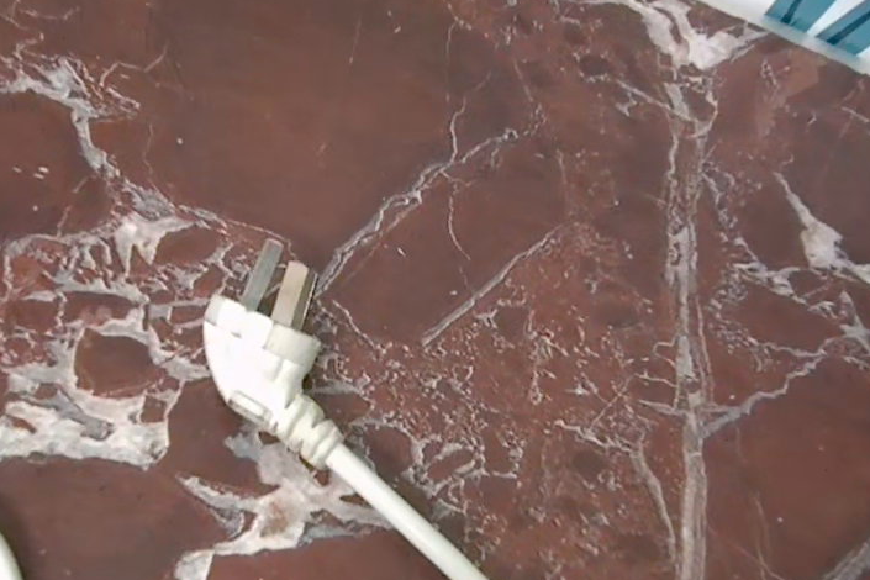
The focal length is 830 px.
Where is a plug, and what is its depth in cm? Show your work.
Position in the image: (254, 343)
Endpoints: (210, 370), (319, 351)
Apparent size = √((319 - 210)² + (370 - 351)²) = 111 px
Actual size ≈ 3.1 cm
Depth = focal length × actual size / apparent size = 830 × 3.1 / 111 = 23.2 cm
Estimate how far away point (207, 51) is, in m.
0.309
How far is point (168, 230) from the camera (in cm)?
27.7
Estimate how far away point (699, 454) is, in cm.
27.7
